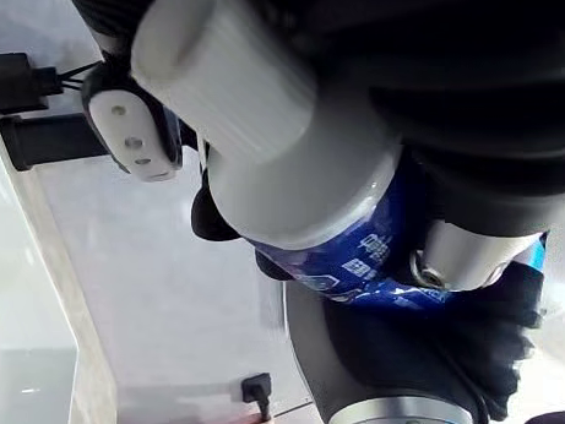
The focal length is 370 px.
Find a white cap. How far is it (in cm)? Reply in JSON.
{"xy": [207, 56], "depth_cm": 5.2}
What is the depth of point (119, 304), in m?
0.479
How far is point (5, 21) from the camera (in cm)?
32.9
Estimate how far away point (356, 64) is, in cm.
5.9
